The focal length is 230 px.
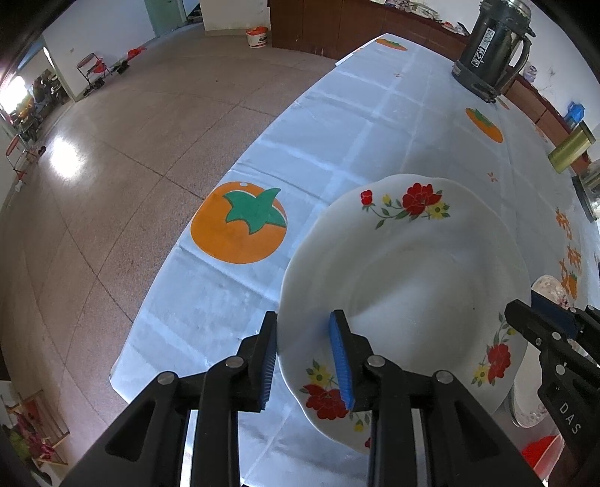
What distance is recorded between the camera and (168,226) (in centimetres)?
111.2

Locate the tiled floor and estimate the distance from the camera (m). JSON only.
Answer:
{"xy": [131, 169], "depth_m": 1.247}

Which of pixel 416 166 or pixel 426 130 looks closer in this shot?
pixel 416 166

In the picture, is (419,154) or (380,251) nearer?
(380,251)

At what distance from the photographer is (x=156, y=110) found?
1.449m

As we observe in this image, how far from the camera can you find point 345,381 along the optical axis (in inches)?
2.92

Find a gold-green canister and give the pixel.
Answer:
(572,146)

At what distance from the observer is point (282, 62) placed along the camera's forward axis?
1661 millimetres

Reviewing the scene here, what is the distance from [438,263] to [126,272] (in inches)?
55.38

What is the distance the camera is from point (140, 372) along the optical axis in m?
0.152

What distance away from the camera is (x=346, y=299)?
13.8cm

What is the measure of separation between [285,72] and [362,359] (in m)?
2.288

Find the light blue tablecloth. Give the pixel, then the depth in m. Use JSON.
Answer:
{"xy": [338, 131], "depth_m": 0.234}

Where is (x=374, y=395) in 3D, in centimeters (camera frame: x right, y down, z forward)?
(2.5, 4.7, 6.6)

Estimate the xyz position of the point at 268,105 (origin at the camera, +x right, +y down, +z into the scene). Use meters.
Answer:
(-0.251, -1.123, 1.416)

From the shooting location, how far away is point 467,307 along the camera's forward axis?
136 millimetres

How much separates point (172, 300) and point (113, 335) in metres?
1.262

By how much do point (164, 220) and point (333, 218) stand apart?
1.290 metres

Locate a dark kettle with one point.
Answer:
[491,49]

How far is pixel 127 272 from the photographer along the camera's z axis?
1.025m

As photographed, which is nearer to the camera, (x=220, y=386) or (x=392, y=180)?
(x=220, y=386)
